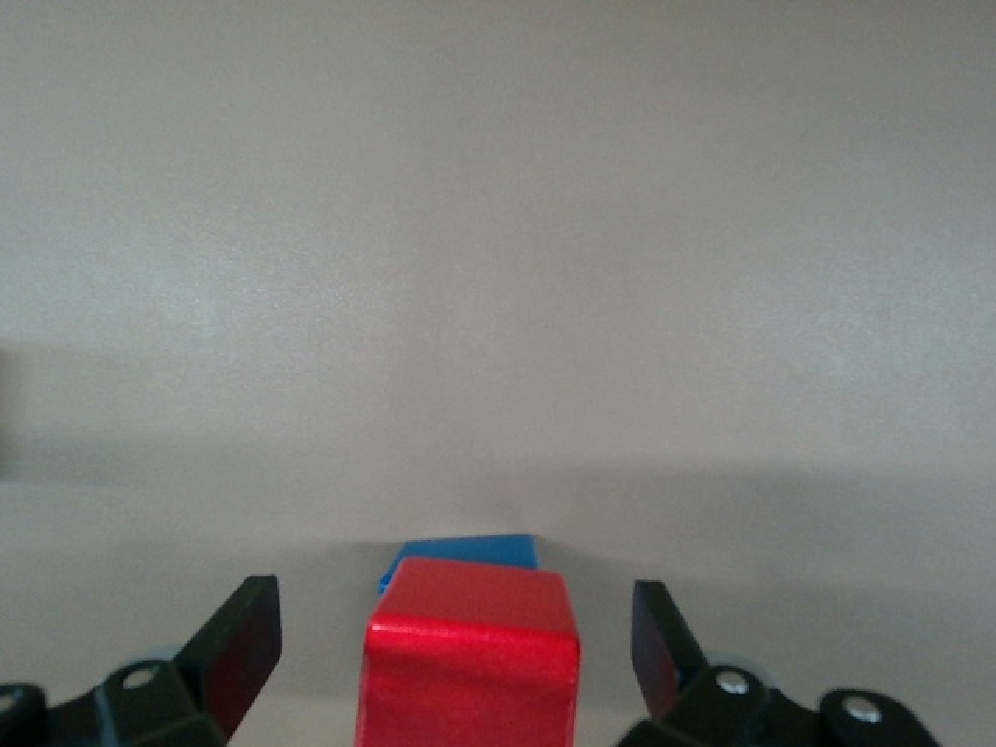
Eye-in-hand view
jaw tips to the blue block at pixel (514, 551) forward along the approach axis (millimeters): 55
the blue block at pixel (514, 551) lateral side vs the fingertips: right
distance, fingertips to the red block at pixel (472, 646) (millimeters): 22
